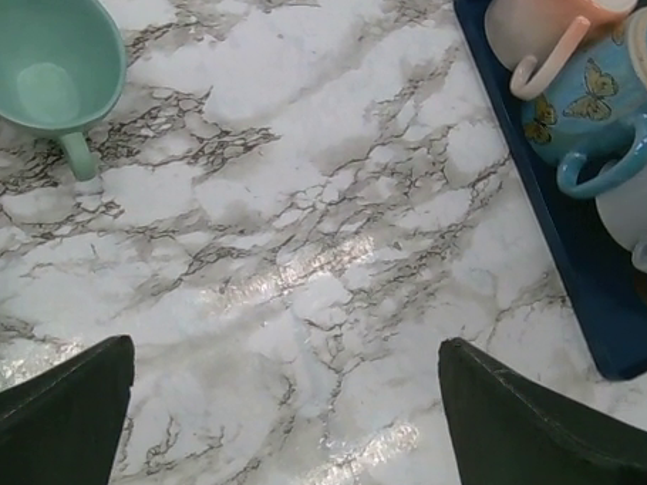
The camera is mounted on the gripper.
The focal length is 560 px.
In standard pixel coordinates, does the teal mug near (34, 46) have a larger x-coordinate than the handle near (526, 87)? Format: JSON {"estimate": "no"}
Judged from the camera's view, is the sentence 'the handle is not on the gripper's left' true or false? Format: JSON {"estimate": "true"}
Would nudging the camera leftward bring the teal mug closer to the middle of the view? Format: JSON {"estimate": "yes"}
